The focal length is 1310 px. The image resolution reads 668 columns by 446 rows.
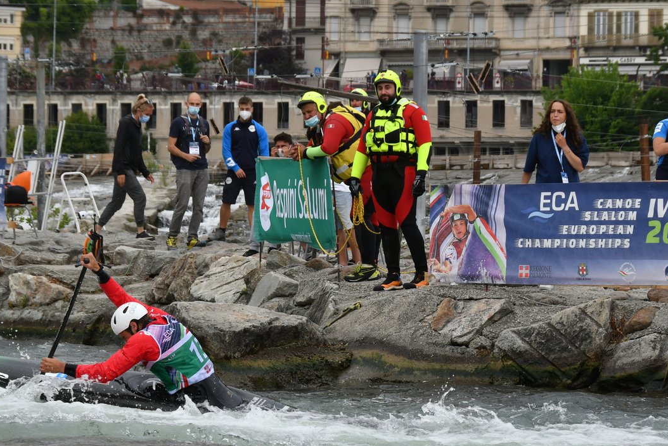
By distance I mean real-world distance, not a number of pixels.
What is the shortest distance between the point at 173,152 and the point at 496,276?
6.02 m

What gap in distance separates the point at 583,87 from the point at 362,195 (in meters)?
65.9

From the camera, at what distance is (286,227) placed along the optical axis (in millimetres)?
16147

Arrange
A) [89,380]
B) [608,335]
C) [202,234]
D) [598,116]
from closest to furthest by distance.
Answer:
1. [89,380]
2. [608,335]
3. [202,234]
4. [598,116]

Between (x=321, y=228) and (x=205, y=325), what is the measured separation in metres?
2.88

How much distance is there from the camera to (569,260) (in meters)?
13.5

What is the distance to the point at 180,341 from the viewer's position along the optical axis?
10350 millimetres

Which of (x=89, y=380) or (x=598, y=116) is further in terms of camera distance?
(x=598, y=116)

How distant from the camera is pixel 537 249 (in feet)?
44.8

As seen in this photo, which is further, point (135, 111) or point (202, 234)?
point (202, 234)

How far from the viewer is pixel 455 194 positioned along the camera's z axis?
1428 cm

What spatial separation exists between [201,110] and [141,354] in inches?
371

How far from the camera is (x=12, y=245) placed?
19.0m

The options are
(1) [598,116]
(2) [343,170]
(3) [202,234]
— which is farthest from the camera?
(1) [598,116]

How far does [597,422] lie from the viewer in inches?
435

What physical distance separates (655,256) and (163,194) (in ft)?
148

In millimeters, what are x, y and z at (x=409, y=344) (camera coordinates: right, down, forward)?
(770, 1248, 13414)

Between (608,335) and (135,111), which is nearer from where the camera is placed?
(608,335)

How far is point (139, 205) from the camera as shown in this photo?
62.0 ft

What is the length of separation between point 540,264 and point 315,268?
358 centimetres

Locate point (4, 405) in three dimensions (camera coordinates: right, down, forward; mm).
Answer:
(-2728, 1509, 10816)

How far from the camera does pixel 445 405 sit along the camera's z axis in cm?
1178

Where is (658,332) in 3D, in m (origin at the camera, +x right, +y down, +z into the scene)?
(3.14, 1.06, 12.63)
